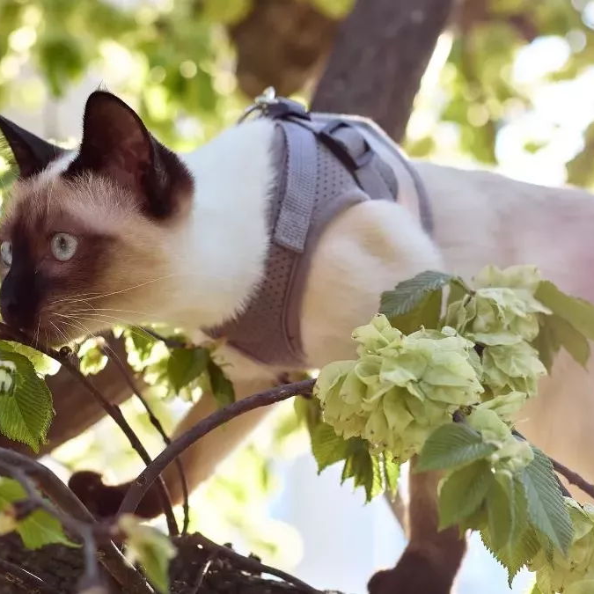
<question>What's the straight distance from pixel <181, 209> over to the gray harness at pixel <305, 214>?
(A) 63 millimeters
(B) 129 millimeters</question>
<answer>A</answer>
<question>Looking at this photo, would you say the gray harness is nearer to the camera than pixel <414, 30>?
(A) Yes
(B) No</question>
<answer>A</answer>
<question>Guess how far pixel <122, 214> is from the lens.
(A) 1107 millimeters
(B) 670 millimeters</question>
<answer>B</answer>
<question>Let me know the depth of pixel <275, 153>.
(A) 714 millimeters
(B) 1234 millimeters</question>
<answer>A</answer>
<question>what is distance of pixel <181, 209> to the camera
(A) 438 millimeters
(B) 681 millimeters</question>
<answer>B</answer>
